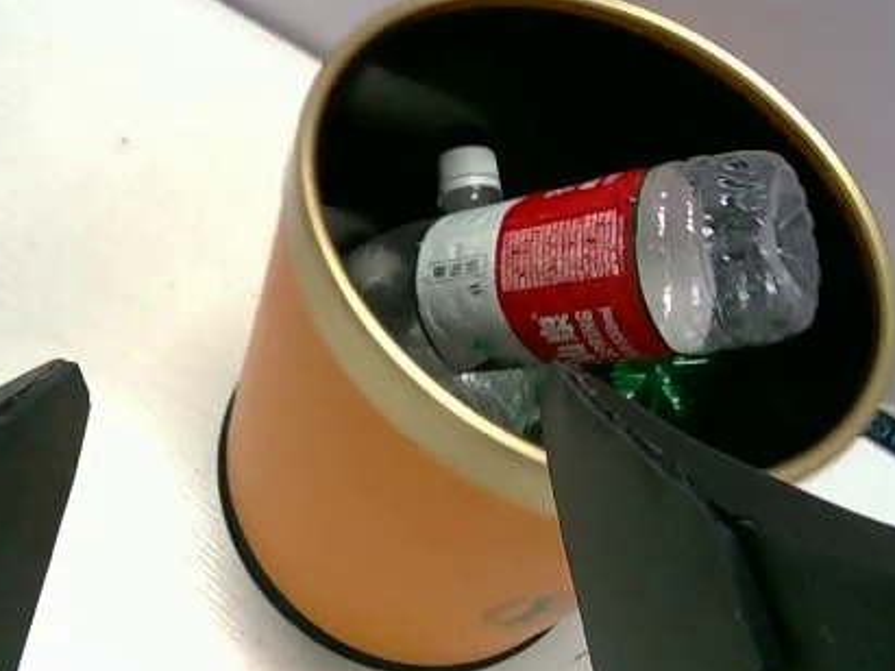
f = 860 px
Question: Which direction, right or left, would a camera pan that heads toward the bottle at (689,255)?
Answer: right

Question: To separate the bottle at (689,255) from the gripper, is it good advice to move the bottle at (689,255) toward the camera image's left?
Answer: no

